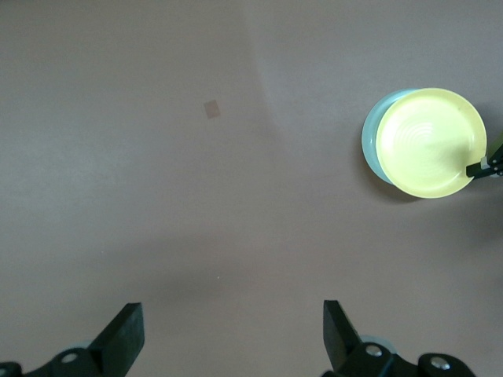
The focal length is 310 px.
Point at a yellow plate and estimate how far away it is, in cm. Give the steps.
Position in the image: (430, 137)
Edges: (404, 190), (456, 94)
Size in the image = sqrt((456 - 404)**2 + (190 - 94)**2) = 109 px
Actual size ~ 18.0 cm
Depth = focal length * actual size / size in the image = 310 * 18.0 / 109 = 51.2 cm
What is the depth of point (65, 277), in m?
0.588
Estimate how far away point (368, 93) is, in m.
0.553
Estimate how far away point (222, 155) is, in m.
0.564
